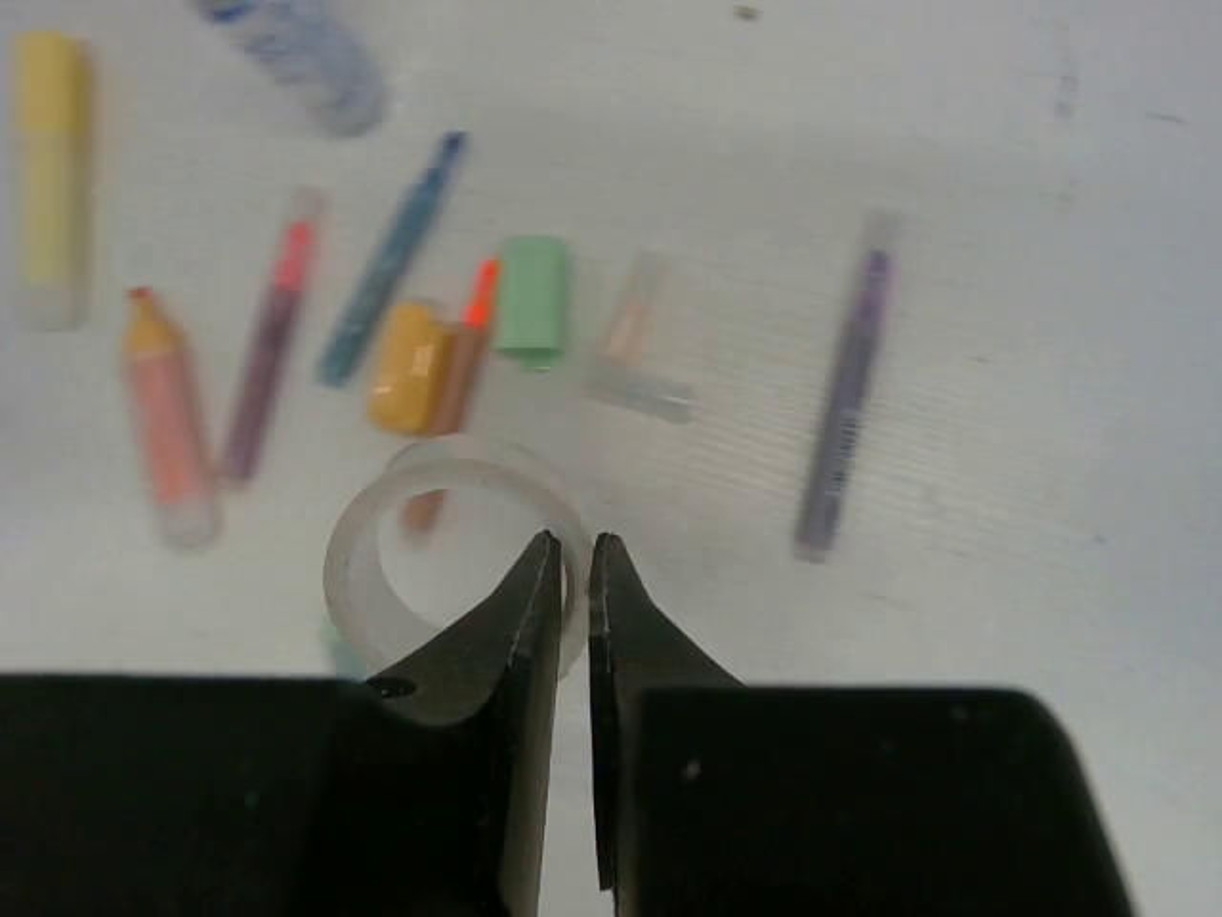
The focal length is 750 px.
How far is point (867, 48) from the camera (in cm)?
25.9
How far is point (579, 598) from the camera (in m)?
0.141
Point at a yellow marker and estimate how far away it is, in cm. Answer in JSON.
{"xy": [52, 174], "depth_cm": 29.4}
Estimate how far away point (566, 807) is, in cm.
26.1
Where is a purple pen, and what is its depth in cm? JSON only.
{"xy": [846, 383], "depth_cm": 24.9}
